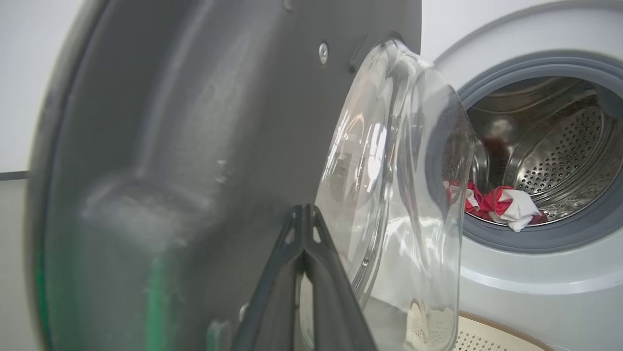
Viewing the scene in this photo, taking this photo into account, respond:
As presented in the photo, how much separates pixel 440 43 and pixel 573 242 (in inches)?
16.16

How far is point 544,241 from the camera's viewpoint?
16.21 inches

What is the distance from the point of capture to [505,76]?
353 millimetres

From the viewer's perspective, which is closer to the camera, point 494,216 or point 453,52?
point 453,52

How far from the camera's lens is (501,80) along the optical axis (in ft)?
1.171

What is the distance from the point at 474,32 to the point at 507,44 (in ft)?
0.201

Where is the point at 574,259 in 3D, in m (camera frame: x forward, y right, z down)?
(0.394, 0.467, 0.127)

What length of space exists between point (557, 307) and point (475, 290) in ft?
0.453

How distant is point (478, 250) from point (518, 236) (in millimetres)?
75

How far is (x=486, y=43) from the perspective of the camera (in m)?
0.346

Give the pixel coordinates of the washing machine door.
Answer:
(195,121)

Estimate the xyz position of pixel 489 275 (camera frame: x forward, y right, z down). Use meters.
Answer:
(0.472, 0.365, 0.179)

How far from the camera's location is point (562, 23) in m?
0.298

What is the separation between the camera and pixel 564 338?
17.06 inches

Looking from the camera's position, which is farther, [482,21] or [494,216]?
[494,216]

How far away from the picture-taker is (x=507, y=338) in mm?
477

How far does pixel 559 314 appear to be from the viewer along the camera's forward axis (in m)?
0.423
